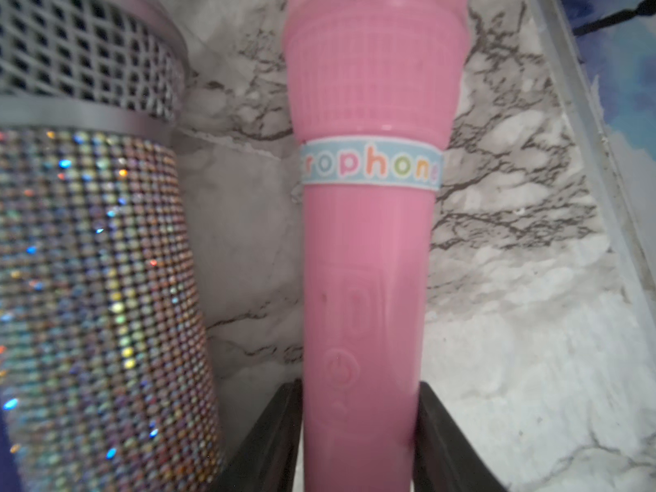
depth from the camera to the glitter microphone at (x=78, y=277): 5.9 centimetres
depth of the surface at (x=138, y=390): 6.4 centimetres
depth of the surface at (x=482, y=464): 6.0 centimetres
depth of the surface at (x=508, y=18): 9.3 centimetres
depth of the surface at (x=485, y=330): 10.2 centimetres
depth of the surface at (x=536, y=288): 10.2 centimetres
